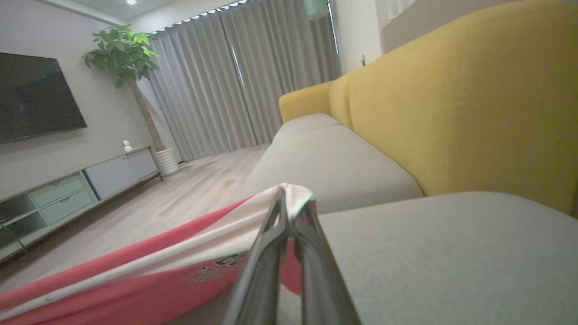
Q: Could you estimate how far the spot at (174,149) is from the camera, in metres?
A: Around 3.816 m
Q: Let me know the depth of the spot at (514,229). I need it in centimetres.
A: Around 27.8 cm
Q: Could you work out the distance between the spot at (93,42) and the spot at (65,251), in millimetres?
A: Around 2591 mm
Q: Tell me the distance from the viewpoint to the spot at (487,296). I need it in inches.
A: Around 8.0 in
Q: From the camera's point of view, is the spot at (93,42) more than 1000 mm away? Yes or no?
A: Yes
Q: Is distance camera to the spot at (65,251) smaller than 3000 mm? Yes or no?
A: Yes
